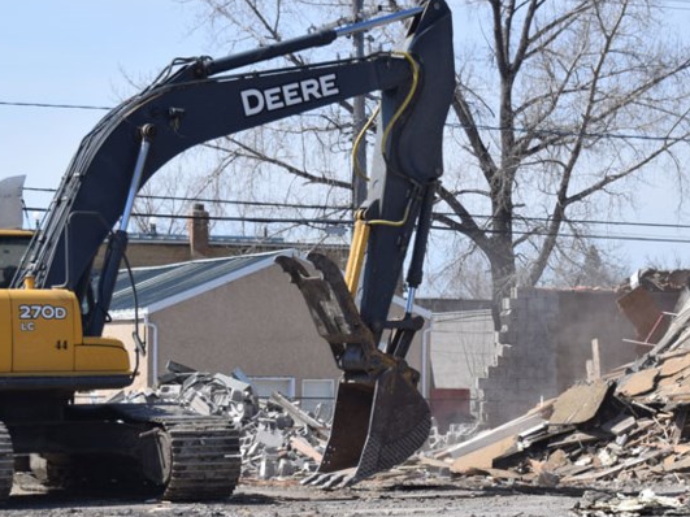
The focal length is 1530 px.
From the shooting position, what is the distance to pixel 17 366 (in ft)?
49.5

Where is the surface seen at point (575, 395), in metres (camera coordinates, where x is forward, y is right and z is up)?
(21.05, 3.17, -1.89)

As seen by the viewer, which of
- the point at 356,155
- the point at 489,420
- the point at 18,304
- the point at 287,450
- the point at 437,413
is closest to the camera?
the point at 18,304

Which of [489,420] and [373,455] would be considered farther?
[489,420]

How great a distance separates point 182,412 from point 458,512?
3.15 meters

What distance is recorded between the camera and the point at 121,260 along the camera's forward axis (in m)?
15.8

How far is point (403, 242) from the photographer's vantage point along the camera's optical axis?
1705cm

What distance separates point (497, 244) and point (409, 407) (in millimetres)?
25276

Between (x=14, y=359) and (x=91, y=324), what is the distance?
3.44ft

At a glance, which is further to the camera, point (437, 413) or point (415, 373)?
point (437, 413)

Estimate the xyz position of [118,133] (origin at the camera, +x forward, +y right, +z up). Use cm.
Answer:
(1593, -234, 130)

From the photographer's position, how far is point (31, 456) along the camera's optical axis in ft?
56.9

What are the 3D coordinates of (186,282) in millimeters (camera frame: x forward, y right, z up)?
(38167, -3945, -599)

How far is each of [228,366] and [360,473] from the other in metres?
22.1

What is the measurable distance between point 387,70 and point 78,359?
476cm

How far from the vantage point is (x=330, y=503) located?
16.2m

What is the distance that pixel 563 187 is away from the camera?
4126 cm

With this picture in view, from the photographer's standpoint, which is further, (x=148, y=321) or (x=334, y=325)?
(x=148, y=321)

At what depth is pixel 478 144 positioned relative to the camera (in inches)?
1641

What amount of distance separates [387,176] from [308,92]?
4.21ft

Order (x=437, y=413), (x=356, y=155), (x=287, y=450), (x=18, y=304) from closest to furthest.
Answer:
(x=18, y=304), (x=356, y=155), (x=287, y=450), (x=437, y=413)

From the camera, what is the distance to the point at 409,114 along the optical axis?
55.8 feet

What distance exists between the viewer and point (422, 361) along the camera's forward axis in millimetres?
41324
